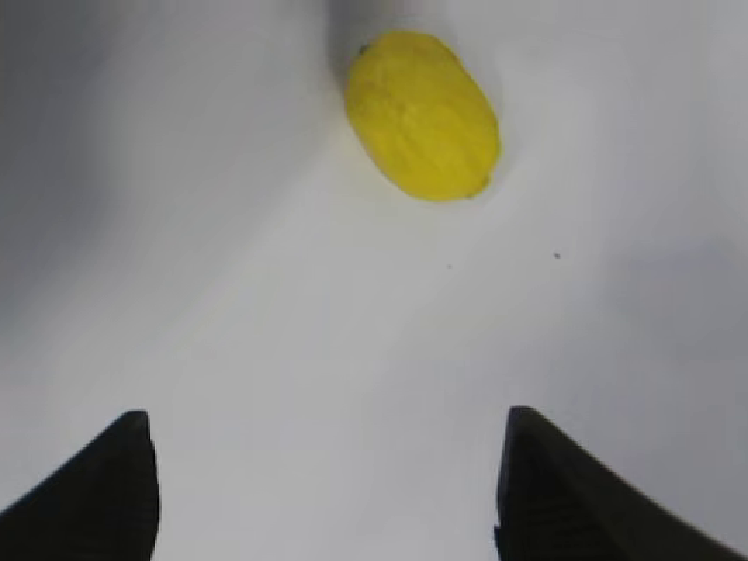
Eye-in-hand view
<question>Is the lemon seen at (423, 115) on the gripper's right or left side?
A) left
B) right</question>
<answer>B</answer>
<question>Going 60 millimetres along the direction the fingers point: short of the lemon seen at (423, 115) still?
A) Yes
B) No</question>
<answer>A</answer>
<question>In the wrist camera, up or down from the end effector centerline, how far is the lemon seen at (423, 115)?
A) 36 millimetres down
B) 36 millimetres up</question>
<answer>B</answer>
